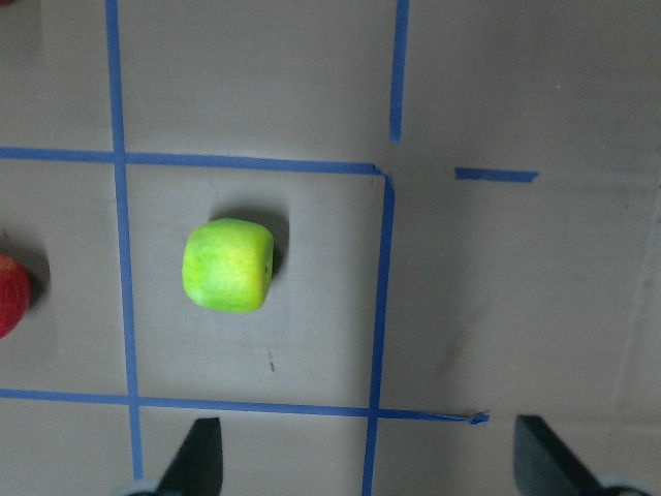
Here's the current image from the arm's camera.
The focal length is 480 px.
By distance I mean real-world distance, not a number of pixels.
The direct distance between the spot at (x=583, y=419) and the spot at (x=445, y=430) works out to 0.137 m.
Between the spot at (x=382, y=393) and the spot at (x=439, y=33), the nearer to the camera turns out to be the spot at (x=439, y=33).
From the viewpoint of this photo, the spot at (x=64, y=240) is 0.438 m away.
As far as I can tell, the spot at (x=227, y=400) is 0.475 m from the camera.
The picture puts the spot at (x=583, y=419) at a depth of 0.476 m.
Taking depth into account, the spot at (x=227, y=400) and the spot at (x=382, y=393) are 0.154 m apart.
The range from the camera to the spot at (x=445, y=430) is 0.481 m.
